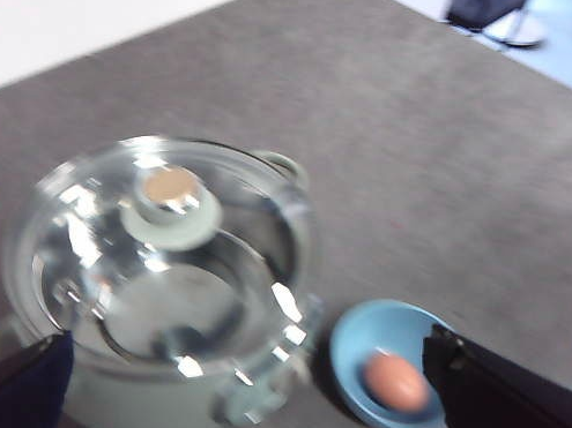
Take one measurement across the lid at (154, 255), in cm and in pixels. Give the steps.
Actual size ≈ 23.1 cm
Edges: (5, 242), (309, 270)
Apparent size = √((309 - 5)² + (270 - 242)²) = 305 px
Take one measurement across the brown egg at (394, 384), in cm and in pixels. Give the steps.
Actual size ≈ 4.3 cm
Edges: (378, 401), (413, 366)
Apparent size = √((413 - 378)² + (401 - 366)²) = 49 px
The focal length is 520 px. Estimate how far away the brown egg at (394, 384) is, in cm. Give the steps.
Distance = focal length × actual size / apparent size = 520 × 4.3 / 49 = 45.6 cm
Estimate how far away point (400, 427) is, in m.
0.429
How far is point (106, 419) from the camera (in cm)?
39.0
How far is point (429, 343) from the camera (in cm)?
13.6
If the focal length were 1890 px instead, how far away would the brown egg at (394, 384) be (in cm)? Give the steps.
Distance = focal length × actual size / apparent size = 1890 × 4.3 / 49 = 165.9 cm
